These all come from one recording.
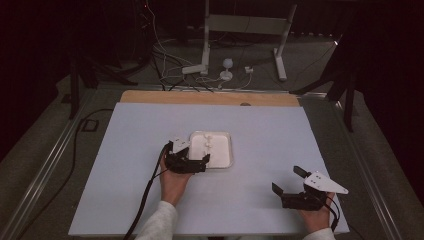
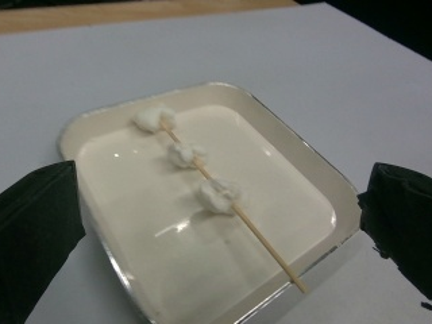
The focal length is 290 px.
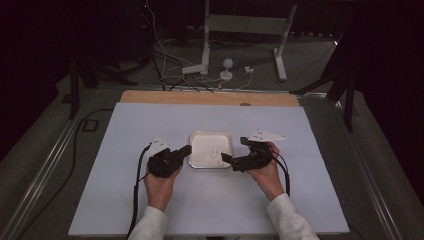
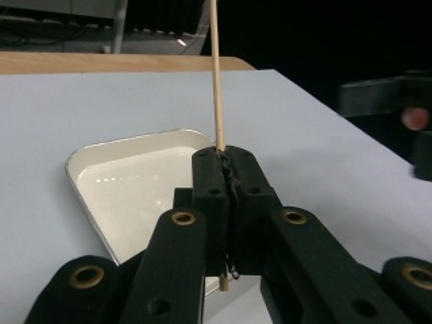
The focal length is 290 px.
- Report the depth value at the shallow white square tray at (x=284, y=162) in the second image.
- around 21.8 centimetres
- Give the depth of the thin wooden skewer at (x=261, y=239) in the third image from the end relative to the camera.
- around 16.6 centimetres
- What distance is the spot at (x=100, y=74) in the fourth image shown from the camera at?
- around 36.6 centimetres
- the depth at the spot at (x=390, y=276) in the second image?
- around 17.9 centimetres
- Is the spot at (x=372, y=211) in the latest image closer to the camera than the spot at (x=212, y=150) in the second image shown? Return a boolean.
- false
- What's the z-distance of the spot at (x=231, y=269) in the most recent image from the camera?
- around 8.5 centimetres
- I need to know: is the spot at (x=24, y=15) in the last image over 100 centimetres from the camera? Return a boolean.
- true
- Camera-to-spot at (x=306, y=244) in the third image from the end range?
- around 17.7 centimetres
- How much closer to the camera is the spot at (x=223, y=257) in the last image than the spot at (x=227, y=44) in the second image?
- 25.1 centimetres
